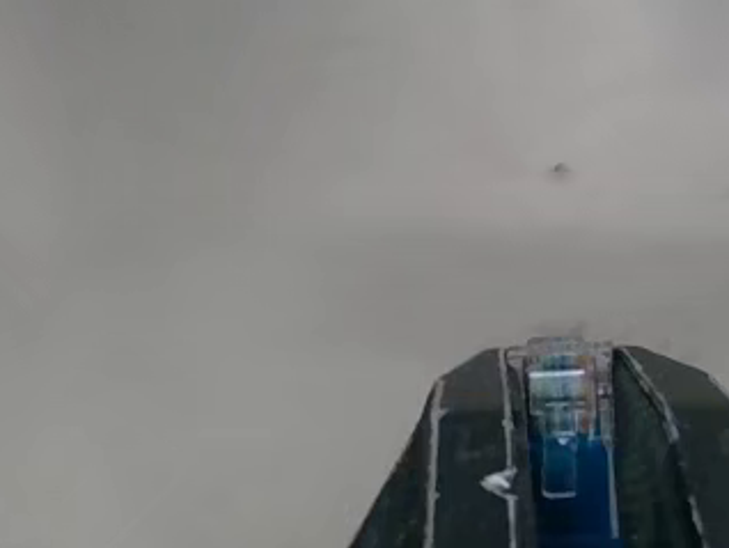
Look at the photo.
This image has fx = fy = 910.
If I'm looking through this camera, how far away is the spot at 367,170?
a: 2.4 in
b: 4.3 in
c: 1.4 in
=> b
How far is the spot at 129,365 to the spot at 679,253?
a: 2.5 in
b: 4.7 in
=> a
What's the spatial distance between the spot at 581,544 and the spot at 512,278?
a: 1.2 in
b: 2.6 in
=> a
